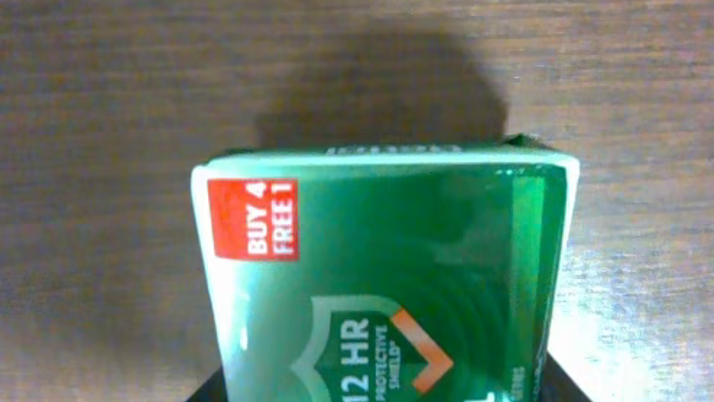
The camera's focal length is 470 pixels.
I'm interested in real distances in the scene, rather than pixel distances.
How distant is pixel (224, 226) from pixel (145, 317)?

Just about 4.8 centimetres.

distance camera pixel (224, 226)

Around 6.4 centimetres.

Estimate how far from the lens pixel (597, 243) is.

Looks like 9.8 centimetres.

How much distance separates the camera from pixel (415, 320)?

It's roughly 6.7 centimetres from the lens.

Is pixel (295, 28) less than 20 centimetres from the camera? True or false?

true

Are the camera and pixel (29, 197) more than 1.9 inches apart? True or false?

true

